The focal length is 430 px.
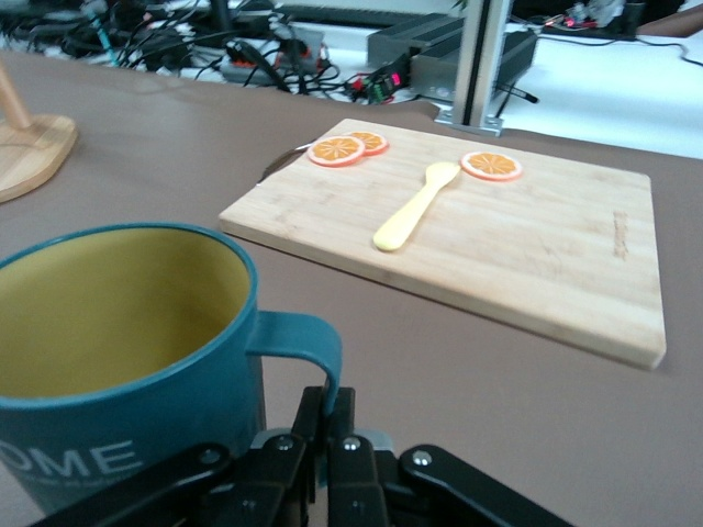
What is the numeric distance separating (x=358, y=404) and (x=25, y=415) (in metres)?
0.173

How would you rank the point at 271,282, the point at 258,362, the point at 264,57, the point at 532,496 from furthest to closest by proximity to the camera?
the point at 264,57 → the point at 271,282 → the point at 532,496 → the point at 258,362

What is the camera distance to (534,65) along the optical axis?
2.532 feet

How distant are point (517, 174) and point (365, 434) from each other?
12.21 inches

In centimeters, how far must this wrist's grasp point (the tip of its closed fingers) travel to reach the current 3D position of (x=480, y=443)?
10.0

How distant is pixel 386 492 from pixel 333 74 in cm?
71.9

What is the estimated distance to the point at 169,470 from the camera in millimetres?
108

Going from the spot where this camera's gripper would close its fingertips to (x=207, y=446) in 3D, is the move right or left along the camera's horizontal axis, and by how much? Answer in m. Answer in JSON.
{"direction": "left", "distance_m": 0.031}

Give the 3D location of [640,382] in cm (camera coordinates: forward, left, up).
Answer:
(24.9, -16.9, -6.8)

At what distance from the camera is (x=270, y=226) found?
34.1 cm

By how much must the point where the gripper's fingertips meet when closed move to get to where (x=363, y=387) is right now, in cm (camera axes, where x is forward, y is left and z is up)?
(8.3, -1.5, -0.7)

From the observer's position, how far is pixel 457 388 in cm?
24.6

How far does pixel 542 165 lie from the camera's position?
16.61 inches

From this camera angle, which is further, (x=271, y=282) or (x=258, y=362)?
(x=271, y=282)

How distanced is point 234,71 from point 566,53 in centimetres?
63.8

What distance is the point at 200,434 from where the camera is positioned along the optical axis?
11.1cm

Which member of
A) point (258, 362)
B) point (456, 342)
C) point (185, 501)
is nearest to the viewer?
point (185, 501)

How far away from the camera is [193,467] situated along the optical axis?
0.107 m

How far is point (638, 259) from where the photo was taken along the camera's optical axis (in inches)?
12.20

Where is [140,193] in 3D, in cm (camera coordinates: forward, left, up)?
(41.2, 20.9, 7.2)

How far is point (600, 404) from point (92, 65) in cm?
90.5

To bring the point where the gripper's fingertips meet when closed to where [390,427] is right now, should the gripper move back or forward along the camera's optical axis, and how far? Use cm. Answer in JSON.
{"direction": "forward", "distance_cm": 6.4}

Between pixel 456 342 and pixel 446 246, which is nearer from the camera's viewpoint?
pixel 456 342

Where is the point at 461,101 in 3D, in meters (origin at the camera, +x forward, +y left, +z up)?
(0.506, -0.128, 0.199)

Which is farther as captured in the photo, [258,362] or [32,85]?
[32,85]

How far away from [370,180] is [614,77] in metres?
0.581

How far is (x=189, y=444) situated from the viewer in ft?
0.359
